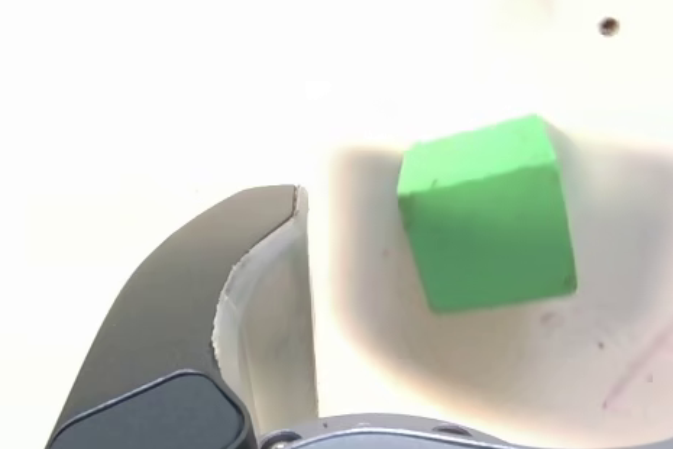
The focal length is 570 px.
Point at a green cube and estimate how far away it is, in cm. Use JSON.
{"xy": [481, 191], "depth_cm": 14.0}
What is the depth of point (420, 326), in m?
0.213
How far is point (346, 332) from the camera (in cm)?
22.3
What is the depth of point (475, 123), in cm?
17.1
